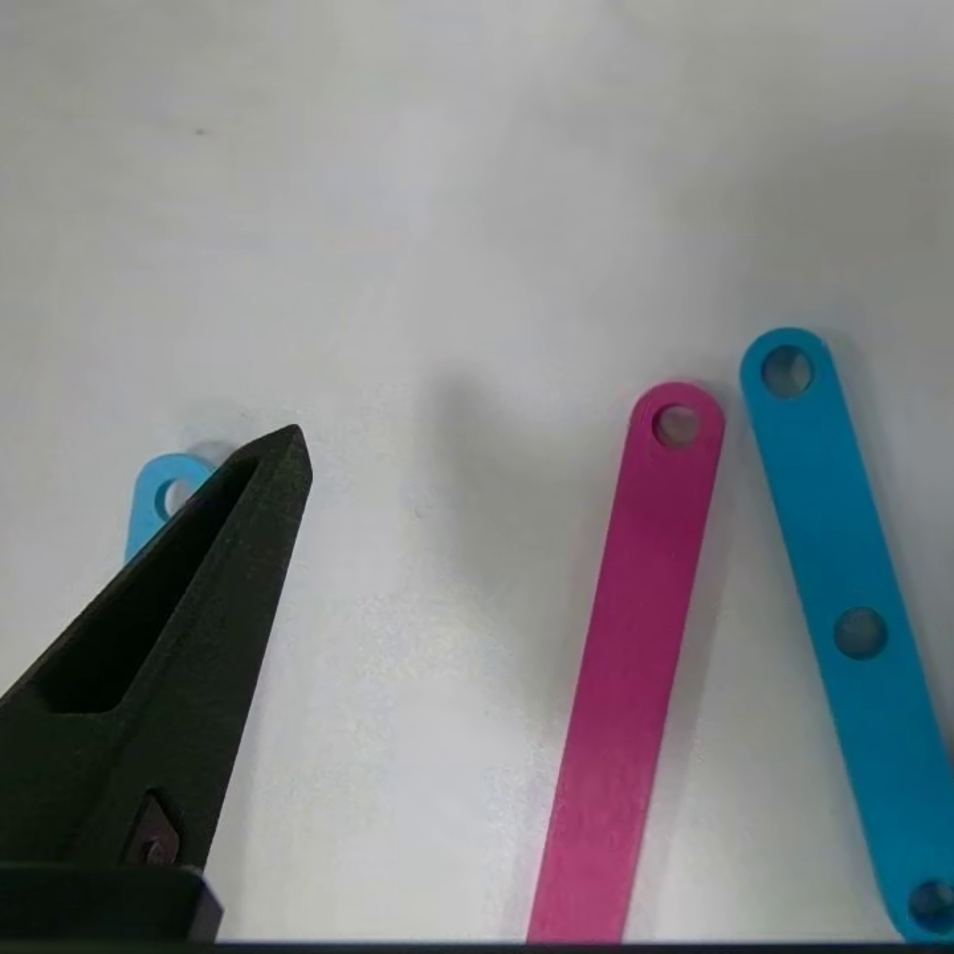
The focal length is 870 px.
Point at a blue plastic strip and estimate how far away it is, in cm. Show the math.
Position in the image: (917, 830)
Edges: (815, 652), (909, 625)
Span in the image = √((909 − 815)² + (652 − 625)²) = 98 px
Actual span ≈ 1.8 cm
Depth = focal length × actual span ÷ span in the image = 870 × 1.8 ÷ 98 = 16.0 cm
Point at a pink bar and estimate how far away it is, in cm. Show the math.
Position in the image: (664, 488)
Edges: (583, 657), (673, 676)
Span in the image = √((673 − 583)² + (676 − 657)²) = 92 px
Actual span ≈ 1.8 cm
Depth = focal length × actual span ÷ span in the image = 870 × 1.8 ÷ 92 = 17.0 cm
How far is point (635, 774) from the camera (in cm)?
16.4
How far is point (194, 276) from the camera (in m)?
0.190
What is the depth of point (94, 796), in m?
0.070
